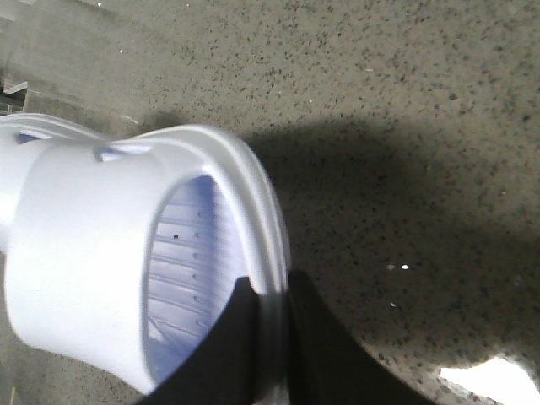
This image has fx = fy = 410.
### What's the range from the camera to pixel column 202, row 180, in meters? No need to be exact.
roughly 0.14 m

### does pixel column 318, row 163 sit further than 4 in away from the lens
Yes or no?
yes

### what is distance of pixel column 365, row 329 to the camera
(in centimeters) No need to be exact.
roughly 19 cm

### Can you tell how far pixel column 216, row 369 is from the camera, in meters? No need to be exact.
roughly 0.07 m

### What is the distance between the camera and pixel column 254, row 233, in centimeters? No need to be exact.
roughly 11 cm

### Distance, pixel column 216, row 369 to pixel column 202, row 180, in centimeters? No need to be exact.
roughly 8 cm

